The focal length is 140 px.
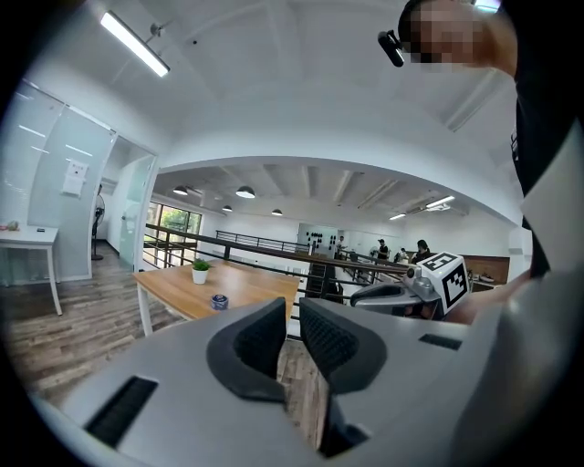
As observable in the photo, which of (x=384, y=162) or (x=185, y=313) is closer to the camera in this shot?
(x=185, y=313)

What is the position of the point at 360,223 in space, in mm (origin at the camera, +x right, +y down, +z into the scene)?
(3427, -392, 6536)

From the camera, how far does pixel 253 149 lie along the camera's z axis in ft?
5.578

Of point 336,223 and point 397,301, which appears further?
point 336,223

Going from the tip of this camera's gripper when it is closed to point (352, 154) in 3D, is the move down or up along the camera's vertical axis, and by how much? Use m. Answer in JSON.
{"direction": "up", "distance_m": 1.005}

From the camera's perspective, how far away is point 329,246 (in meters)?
6.778

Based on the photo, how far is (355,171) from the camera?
1656mm

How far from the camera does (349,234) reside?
660.8cm

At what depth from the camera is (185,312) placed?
1.538ft

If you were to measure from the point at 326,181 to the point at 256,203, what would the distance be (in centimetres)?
406.4

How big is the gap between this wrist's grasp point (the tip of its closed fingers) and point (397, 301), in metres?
0.178

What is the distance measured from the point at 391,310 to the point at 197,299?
816 millimetres

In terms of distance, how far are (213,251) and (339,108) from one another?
8.246 m

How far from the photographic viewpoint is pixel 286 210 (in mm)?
7209

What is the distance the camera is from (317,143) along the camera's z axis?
1565 mm

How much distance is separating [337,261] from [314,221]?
5588 millimetres

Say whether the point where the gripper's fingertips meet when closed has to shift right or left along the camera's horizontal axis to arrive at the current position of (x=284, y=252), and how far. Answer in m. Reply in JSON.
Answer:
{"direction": "left", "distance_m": 0.109}

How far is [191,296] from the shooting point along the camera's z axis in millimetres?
601

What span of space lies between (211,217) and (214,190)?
204.9 cm

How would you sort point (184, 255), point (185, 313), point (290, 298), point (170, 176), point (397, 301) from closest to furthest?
point (397, 301) < point (185, 313) < point (290, 298) < point (170, 176) < point (184, 255)

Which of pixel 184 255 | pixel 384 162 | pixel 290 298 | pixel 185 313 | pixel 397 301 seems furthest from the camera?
pixel 184 255

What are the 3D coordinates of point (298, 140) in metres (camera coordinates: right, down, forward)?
(0.076, -1.186, 1.605)

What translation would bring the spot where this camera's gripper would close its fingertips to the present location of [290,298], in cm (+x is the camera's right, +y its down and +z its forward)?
(-2.4, 40.3, 76.8)

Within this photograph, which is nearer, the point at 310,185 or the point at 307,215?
the point at 310,185

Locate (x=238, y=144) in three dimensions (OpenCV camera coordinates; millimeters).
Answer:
(-802, -1288, 1756)

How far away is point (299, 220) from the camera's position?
23.134ft

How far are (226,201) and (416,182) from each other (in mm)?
7956
